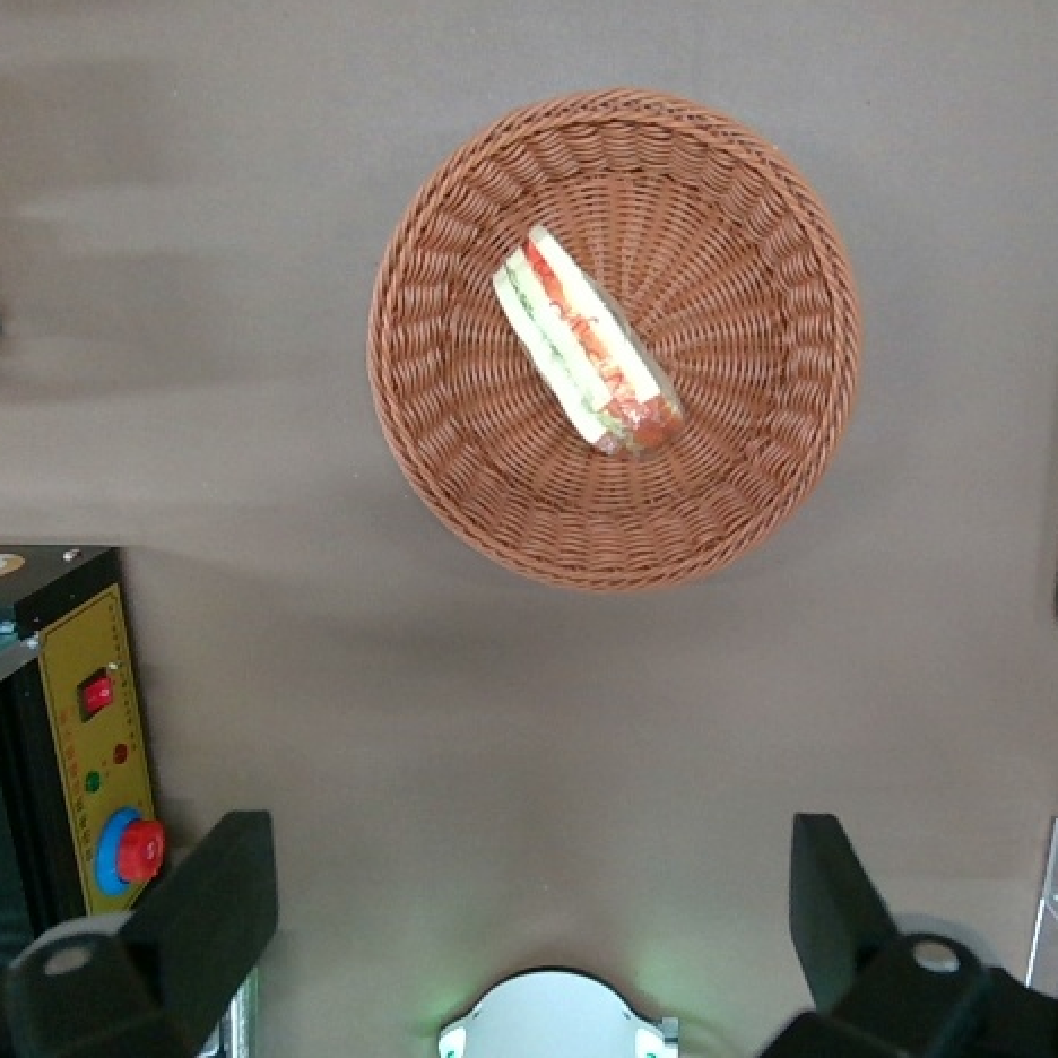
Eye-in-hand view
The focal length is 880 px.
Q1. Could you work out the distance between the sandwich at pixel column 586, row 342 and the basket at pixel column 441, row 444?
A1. Estimated: 135 mm.

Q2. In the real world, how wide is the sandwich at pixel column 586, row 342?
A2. I'd say 53 mm.

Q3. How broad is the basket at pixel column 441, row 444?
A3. About 291 mm across.

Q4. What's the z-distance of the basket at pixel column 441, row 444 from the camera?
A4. That's 562 mm.

